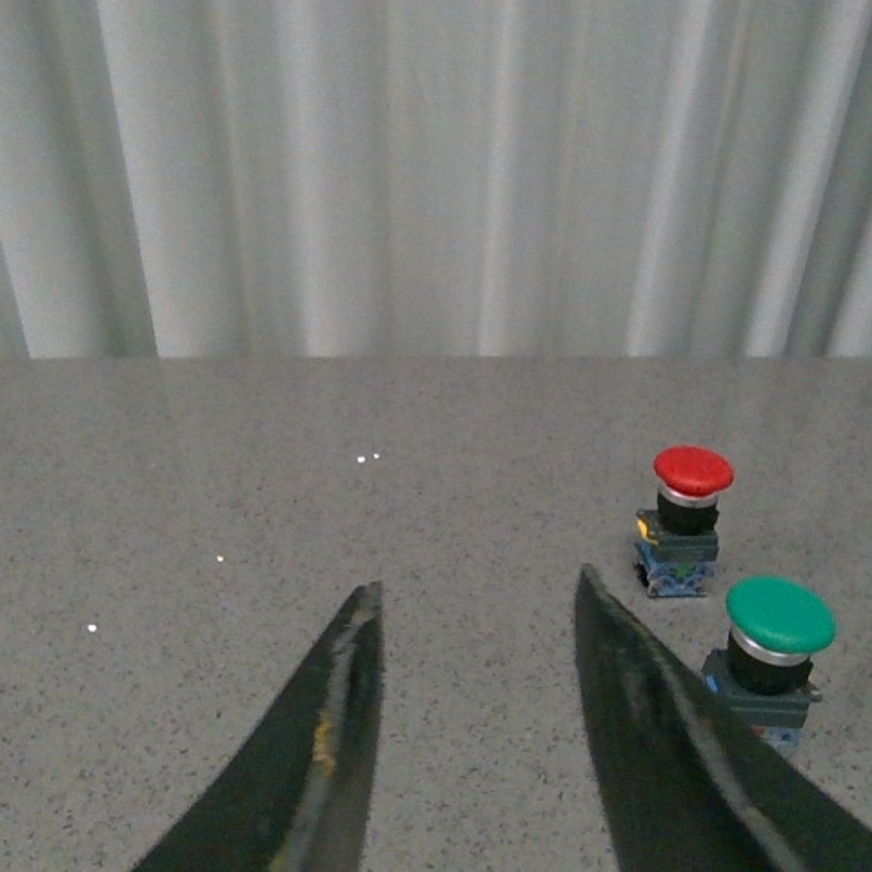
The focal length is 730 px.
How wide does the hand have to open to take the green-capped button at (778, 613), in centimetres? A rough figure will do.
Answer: Maybe 4 centimetres.
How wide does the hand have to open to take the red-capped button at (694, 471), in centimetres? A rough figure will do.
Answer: Maybe 4 centimetres.
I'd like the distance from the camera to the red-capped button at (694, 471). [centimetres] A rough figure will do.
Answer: Maybe 35 centimetres.
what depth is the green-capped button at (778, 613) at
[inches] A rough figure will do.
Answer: That's 11 inches.
